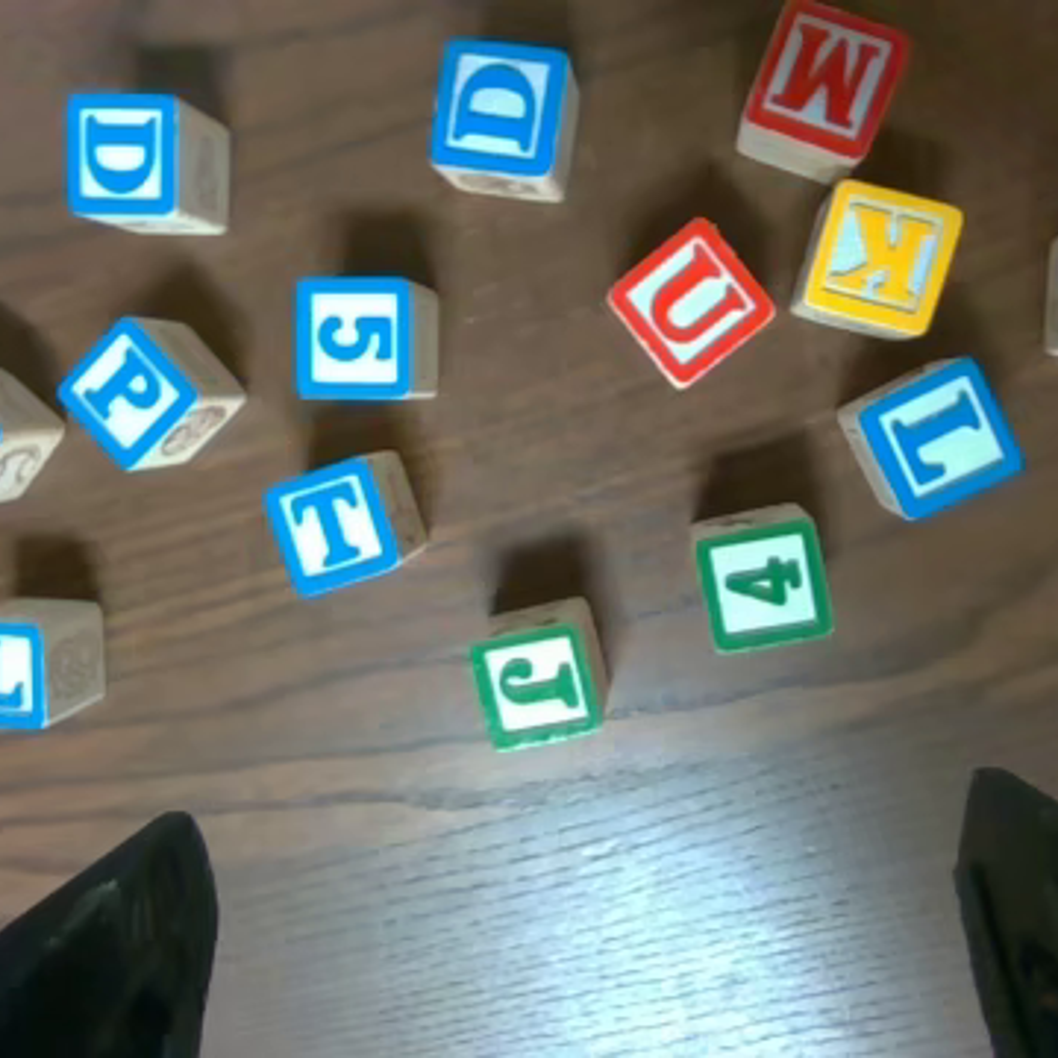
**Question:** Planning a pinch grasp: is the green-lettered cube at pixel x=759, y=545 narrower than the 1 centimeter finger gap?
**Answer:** No

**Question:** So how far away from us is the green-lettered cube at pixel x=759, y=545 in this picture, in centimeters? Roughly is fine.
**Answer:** The depth is 23 centimeters.

